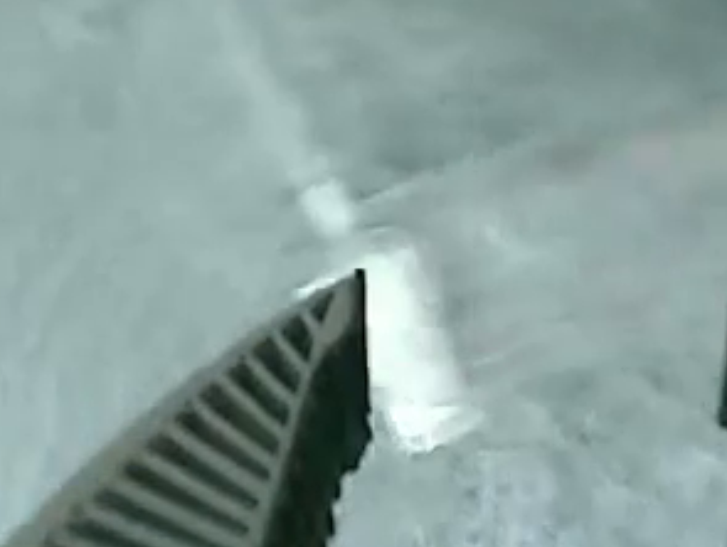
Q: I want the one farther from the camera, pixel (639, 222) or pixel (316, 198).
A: Pixel (316, 198) is further away.
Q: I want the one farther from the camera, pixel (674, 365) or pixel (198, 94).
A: Pixel (198, 94) is further away.
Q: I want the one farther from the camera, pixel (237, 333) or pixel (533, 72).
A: Pixel (237, 333) is further away.
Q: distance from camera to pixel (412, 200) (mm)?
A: 238 millimeters, roughly.
